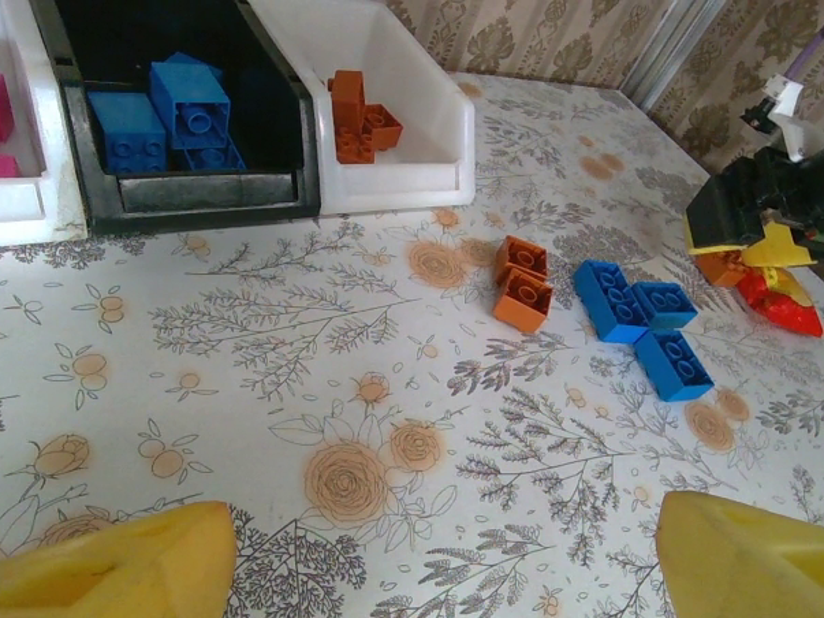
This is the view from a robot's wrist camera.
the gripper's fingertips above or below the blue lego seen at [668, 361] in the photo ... below
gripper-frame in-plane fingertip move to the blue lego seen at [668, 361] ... right: 16 centimetres, then down: 10 centimetres
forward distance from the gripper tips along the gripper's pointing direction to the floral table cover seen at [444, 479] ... 14 centimetres
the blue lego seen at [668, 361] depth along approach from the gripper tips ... 24 centimetres
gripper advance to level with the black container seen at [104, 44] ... 32 centimetres
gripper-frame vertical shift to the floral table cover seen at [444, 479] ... down: 11 centimetres
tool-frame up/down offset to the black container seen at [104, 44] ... up: 9 centimetres
